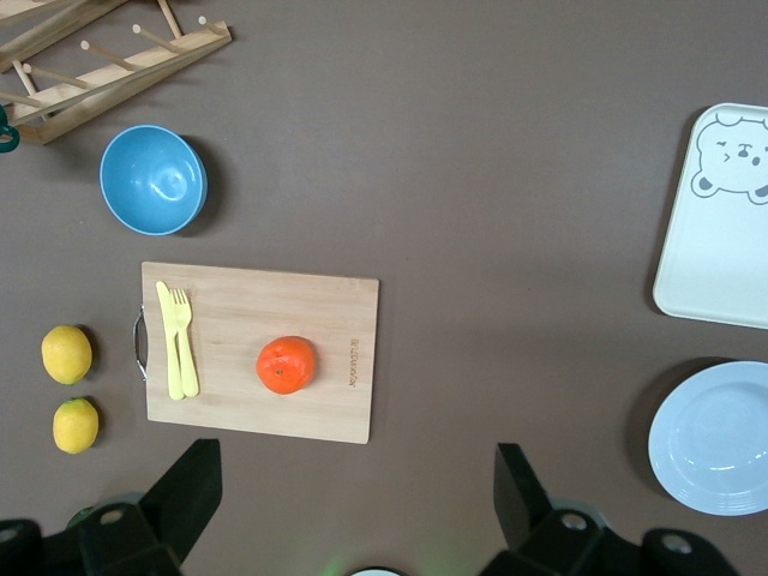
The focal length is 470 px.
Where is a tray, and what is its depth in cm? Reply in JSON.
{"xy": [713, 267], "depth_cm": 59.4}
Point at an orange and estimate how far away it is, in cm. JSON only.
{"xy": [286, 365], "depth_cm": 59.3}
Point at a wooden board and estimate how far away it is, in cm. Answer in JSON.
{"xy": [244, 309], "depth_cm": 64.3}
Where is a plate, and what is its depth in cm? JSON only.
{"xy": [708, 441], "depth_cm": 63.3}
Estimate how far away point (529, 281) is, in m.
0.619
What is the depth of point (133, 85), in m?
0.592
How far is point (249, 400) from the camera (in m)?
0.669
